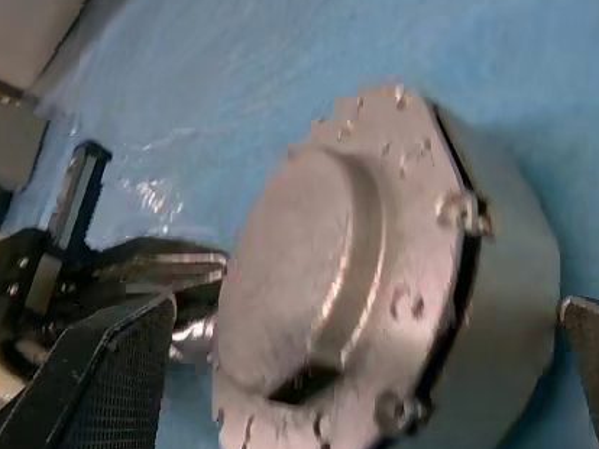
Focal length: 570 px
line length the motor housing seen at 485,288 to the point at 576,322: 0.7 inches.
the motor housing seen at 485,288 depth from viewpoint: 3.6 inches.
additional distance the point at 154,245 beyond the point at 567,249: 2.2 inches.
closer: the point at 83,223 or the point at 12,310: The point at 12,310.
